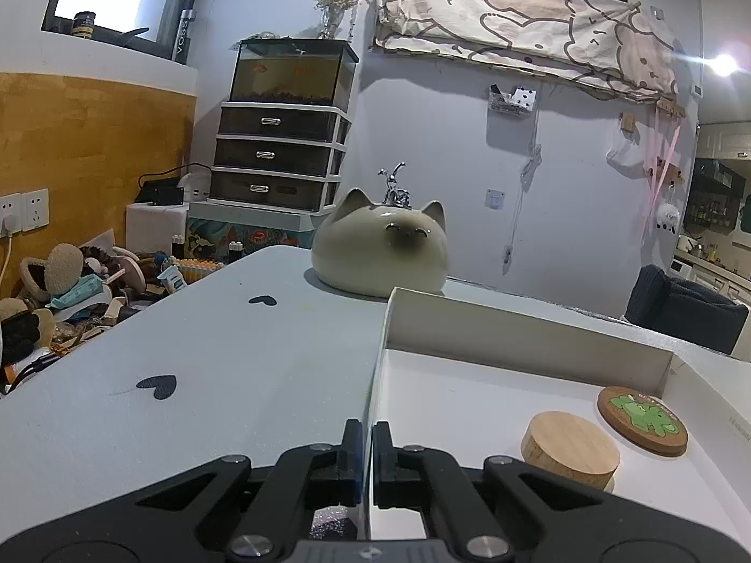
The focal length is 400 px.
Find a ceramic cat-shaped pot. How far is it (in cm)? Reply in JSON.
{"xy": [371, 248], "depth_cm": 44.8}
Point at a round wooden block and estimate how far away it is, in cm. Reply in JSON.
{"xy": [564, 444], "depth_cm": 22.2}
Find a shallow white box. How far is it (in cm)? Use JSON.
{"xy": [464, 376], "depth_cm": 32.2}
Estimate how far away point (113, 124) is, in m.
0.79
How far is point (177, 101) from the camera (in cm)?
101.5
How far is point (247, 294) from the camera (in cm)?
41.8
